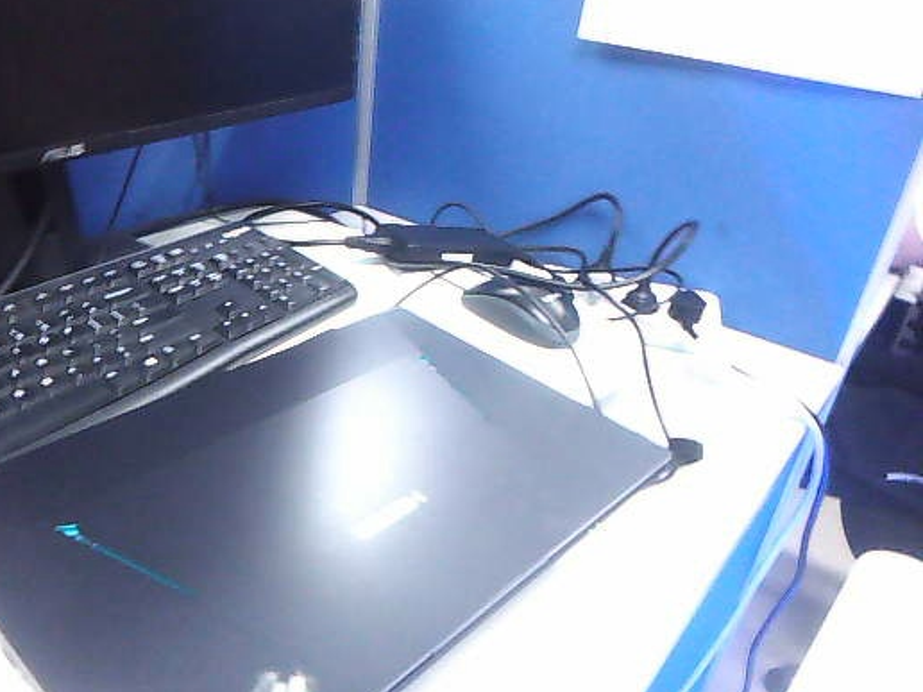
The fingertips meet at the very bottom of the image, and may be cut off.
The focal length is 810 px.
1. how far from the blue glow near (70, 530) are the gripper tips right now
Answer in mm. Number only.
335
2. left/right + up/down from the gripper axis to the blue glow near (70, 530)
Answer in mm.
left 137, then down 186
